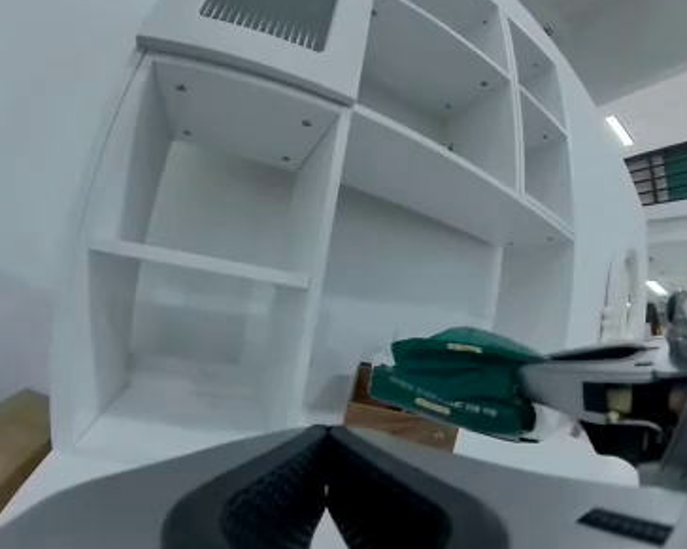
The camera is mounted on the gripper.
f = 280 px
camera range to the pack at (x=470, y=378) = 22cm
the spot at pixel (x=321, y=257) depth estimate = 35cm
range to the spot at pixel (x=70, y=272) = 22cm
range to the spot at pixel (x=238, y=376) = 52cm
distance camera to the spot at pixel (x=421, y=78) = 64cm
